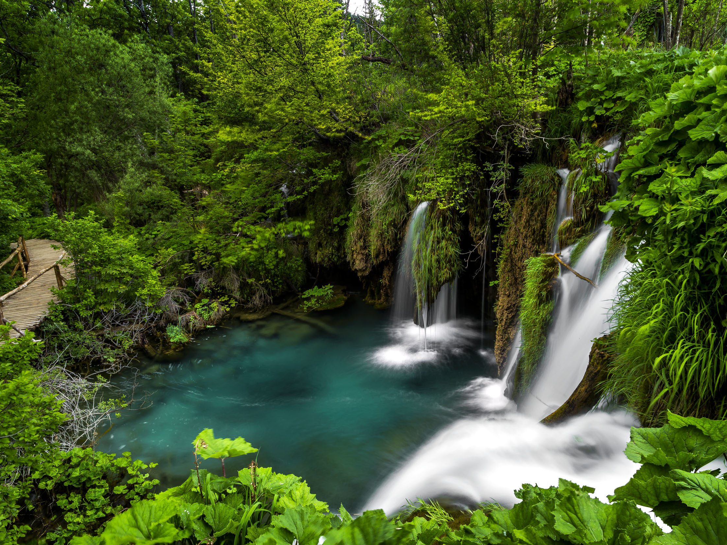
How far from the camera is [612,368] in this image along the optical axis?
121 inches

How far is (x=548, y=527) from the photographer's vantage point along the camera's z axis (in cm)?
103

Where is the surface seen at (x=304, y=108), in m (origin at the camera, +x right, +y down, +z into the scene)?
(-1.34, -3.73, 8.47)

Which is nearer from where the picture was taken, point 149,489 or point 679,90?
point 679,90

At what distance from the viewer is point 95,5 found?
17067mm

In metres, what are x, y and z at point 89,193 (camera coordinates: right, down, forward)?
(-10.14, -2.94, 13.79)

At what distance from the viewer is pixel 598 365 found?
136 inches

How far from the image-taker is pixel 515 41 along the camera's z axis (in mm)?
5433

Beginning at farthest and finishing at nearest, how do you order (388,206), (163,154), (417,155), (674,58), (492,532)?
(163,154) > (388,206) > (417,155) > (674,58) > (492,532)

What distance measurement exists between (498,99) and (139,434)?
7.48m

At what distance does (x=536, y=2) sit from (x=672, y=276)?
4422 mm

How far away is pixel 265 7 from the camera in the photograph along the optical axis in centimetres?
823

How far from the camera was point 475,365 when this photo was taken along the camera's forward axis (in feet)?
23.3

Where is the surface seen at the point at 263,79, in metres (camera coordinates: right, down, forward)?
(-2.37, -4.56, 8.81)

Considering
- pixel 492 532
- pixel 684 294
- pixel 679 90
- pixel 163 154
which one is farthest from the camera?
pixel 163 154

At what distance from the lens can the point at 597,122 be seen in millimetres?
5010

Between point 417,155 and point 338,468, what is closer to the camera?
point 338,468

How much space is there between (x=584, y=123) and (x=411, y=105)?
13.5 ft

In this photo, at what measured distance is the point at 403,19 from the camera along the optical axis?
7963mm

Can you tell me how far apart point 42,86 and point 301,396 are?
1346 centimetres

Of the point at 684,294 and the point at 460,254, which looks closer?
the point at 684,294

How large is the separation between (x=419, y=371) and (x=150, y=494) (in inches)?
201

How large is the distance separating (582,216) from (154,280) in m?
8.04
